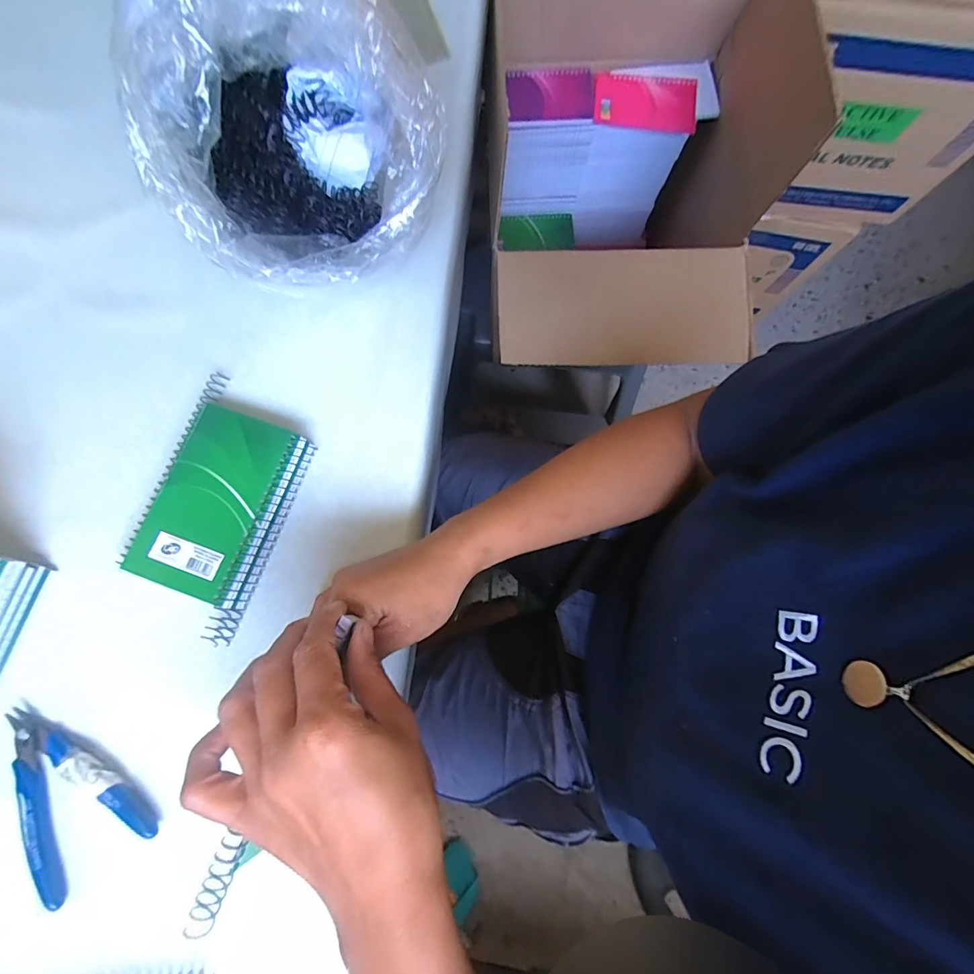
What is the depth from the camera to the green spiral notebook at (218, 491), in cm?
32.2
